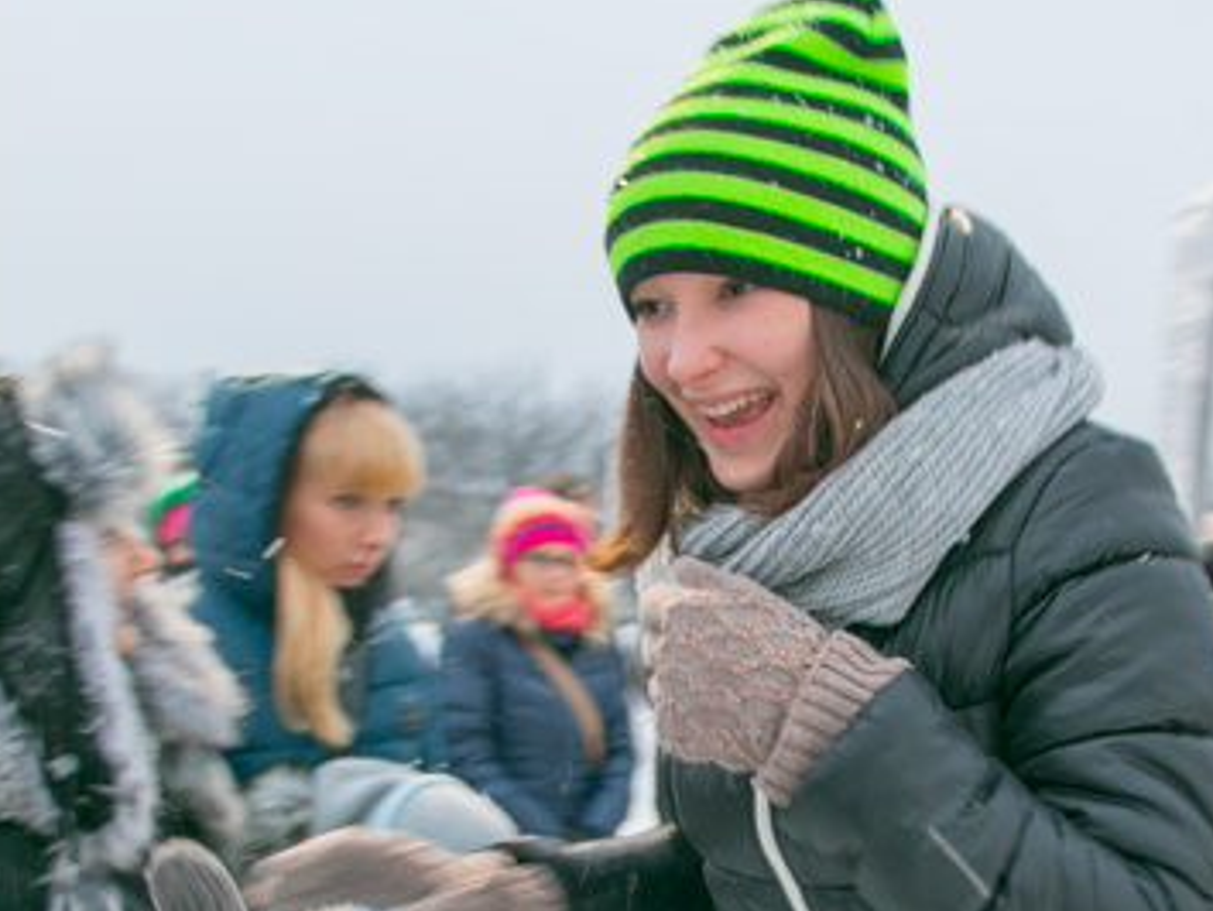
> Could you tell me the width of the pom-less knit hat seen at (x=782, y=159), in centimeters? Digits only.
24.3
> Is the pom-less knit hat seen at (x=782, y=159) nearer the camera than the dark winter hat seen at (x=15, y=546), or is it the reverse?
pom-less knit hat
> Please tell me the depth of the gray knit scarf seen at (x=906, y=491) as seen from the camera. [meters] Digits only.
1.234
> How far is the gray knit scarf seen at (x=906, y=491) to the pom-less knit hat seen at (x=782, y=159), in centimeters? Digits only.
23.1
